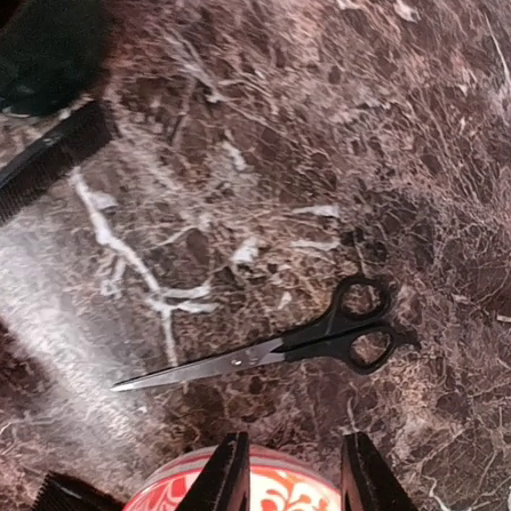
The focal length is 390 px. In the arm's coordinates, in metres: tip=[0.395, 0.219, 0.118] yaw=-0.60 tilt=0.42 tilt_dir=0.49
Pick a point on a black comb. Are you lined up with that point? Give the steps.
Black comb: pixel (82, 133)
Going straight down, the gripper lands at: (255, 341)
Error right in the image ≈ -0.086 m
Error up in the image ≈ 0.104 m
Image right, in the arm's axes = (cos(yaw), sin(yaw)) = (cos(-0.60), sin(-0.60)) = (0.825, -0.565)
Image up, in the arm's axes = (-sin(yaw), cos(yaw)) = (0.565, 0.825)
Move = error right × image right + error up × image up = -0.086 × (0.825, -0.565) + 0.104 × (0.565, 0.825) = (-0.012, 0.134) m
Target = tip + move = (0.395, 0.219) + (-0.012, 0.134) = (0.383, 0.353) m
Length of the move = √((-0.012)² + 0.134²) = 0.135 m
Lined up (within 0.02 m)? 0.135 ≥ 0.02, so no
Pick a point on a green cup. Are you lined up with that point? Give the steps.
Green cup: pixel (22, 38)
Going straight down, the gripper lands at: (255, 341)
Error right in the image ≈ -0.086 m
Error up in the image ≈ 0.122 m
Image right, in the arm's axes = (cos(yaw), sin(yaw)) = (cos(-0.60), sin(-0.60)) = (0.825, -0.565)
Image up, in the arm's axes = (-sin(yaw), cos(yaw)) = (0.565, 0.825)
Move = error right × image right + error up × image up = -0.086 × (0.825, -0.565) + 0.122 × (0.565, 0.825) = (-0.002, 0.149) m
Target = tip + move = (0.395, 0.219) + (-0.002, 0.149) = (0.393, 0.368) m
Length of the move = √((-0.002)² + 0.149²) = 0.149 m
Lined up (within 0.02 m)? 0.149 ≥ 0.02, so no
